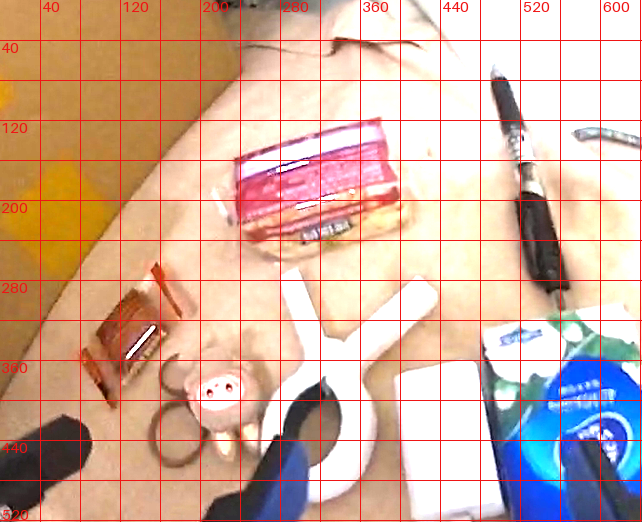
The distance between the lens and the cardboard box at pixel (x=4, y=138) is 21.9 centimeters.
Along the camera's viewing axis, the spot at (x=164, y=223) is 27.7 centimeters out.
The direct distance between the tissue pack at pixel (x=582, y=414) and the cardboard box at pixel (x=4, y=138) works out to 26.6 centimeters.
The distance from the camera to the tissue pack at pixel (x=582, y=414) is 13.6 centimeters.
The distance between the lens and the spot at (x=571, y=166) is 21.2 centimeters.
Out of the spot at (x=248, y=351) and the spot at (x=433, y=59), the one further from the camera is the spot at (x=433, y=59).
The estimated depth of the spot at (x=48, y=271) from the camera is 26.7 centimeters.
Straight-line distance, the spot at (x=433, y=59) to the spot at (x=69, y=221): 21.5 centimeters.
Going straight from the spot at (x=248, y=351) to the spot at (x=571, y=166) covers 16.0 centimeters.
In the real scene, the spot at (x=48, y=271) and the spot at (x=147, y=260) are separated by 6.2 centimeters, point to point.
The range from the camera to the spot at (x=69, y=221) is 26.9 centimeters.
